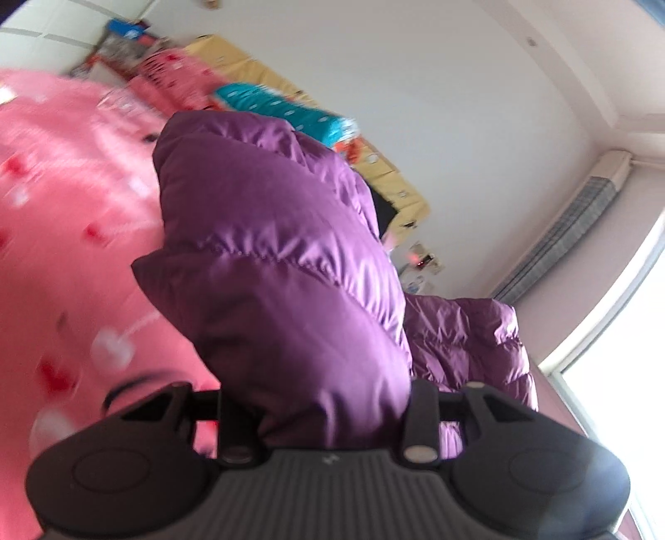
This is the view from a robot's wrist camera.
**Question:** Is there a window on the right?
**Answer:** Yes, there is.

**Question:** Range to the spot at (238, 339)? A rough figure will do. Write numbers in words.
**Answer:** eight centimetres

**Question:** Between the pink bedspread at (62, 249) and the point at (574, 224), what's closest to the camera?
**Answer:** the pink bedspread

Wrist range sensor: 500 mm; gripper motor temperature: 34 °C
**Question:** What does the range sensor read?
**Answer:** 500 mm

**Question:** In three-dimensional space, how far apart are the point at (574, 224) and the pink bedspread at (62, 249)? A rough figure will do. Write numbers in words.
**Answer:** two hundred twenty centimetres

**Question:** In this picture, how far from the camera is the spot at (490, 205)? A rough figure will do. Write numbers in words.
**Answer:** one hundred seventy-five centimetres

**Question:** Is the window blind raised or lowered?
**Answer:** The grey checked blind is raised, leaving the window uncovered.

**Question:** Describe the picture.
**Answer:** A gripper holds a puffy purple quilted item beside a bed with a pink patterned cover, with a bright window on the right.

